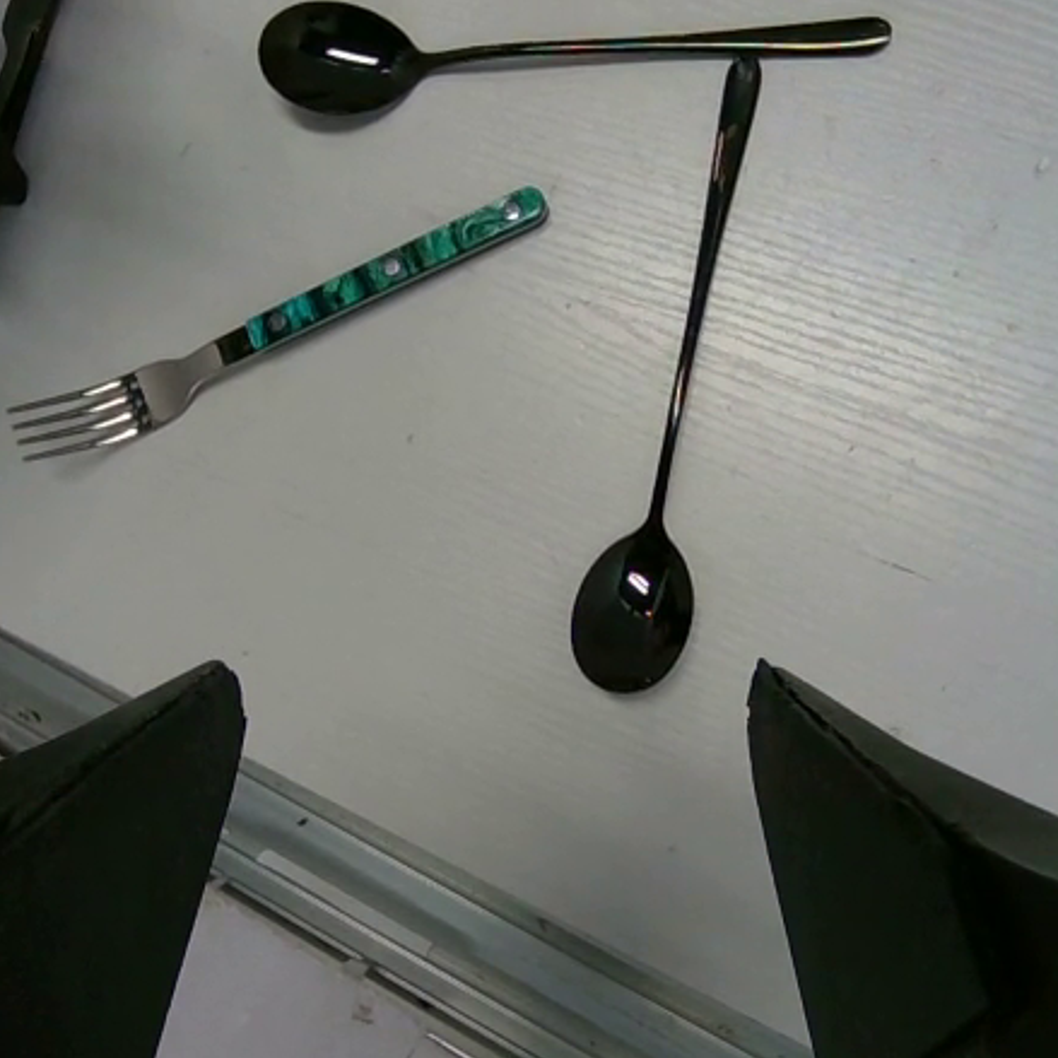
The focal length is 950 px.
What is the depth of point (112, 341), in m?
0.365
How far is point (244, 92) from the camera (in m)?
0.350
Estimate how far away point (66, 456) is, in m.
0.371
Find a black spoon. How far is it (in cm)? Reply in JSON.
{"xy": [632, 615], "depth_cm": 29.3}
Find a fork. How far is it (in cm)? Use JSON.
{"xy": [107, 415], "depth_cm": 36.3}
